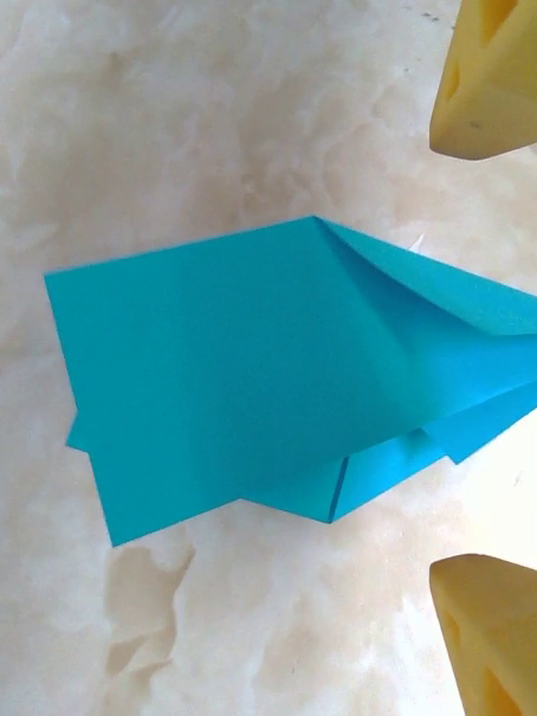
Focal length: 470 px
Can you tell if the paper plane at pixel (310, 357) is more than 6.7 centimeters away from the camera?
yep

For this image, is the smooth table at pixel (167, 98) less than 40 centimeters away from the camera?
yep

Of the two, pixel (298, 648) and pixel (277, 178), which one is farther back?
pixel (277, 178)

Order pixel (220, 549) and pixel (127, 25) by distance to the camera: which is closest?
pixel (220, 549)

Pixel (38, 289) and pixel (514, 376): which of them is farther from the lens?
pixel (38, 289)

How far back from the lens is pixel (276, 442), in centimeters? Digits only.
12.3

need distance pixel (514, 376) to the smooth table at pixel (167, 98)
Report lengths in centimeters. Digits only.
17.8

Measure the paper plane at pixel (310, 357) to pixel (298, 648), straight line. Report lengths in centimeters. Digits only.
9.7

